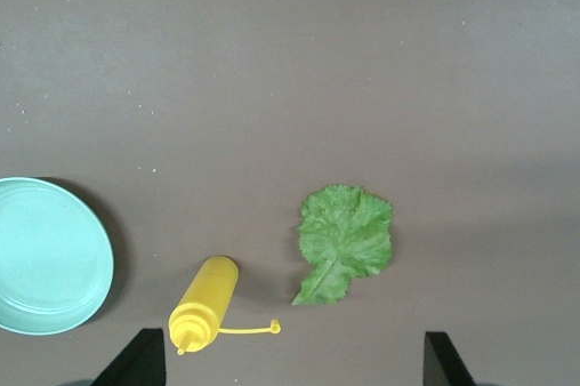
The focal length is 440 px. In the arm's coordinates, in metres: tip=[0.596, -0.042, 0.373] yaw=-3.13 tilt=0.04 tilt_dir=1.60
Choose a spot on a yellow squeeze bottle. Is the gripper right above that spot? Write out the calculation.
Yellow squeeze bottle: pixel (194, 323)
Spot straight below the gripper: (315, 180)
Error right in the picture ≈ -0.110 m
Error up in the picture ≈ -0.109 m
Picture right, in the arm's axes = (cos(yaw), sin(yaw)) = (cos(-3.13), sin(-3.13)) = (-1.000, -0.012)
Picture up, in the arm's axes = (-sin(yaw), cos(yaw)) = (0.012, -1.000)
Move = error right × picture right + error up × picture up = -0.110 × (-1.000, -0.012) + (-0.109) × (0.012, -1.000) = (0.109, 0.110) m
Target = tip + move = (0.596, -0.042) + (0.109, 0.110) = (0.705, 0.068) m
Length of the move = √(0.109² + 0.110²) = 0.155 m
Lined up (within 0.02 m)? 0.155 ≥ 0.02, so no
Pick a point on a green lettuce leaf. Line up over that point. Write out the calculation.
Green lettuce leaf: pixel (346, 220)
Spot straight below the gripper: (315, 180)
Error right in the picture ≈ 0.036 m
Error up in the picture ≈ -0.048 m
Picture right, in the arm's axes = (cos(yaw), sin(yaw)) = (cos(-3.13), sin(-3.13)) = (-1.000, -0.012)
Picture up, in the arm's axes = (-sin(yaw), cos(yaw)) = (0.012, -1.000)
Move = error right × picture right + error up × picture up = 0.036 × (-1.000, -0.012) + (-0.048) × (0.012, -1.000) = (-0.037, 0.048) m
Target = tip + move = (0.596, -0.042) + (-0.037, 0.048) = (0.559, 0.006) m
Length of the move = √((-0.037)² + 0.048²) = 0.061 m
Lined up before the move (within 0.02 m)? 0.061 ≥ 0.02, so no
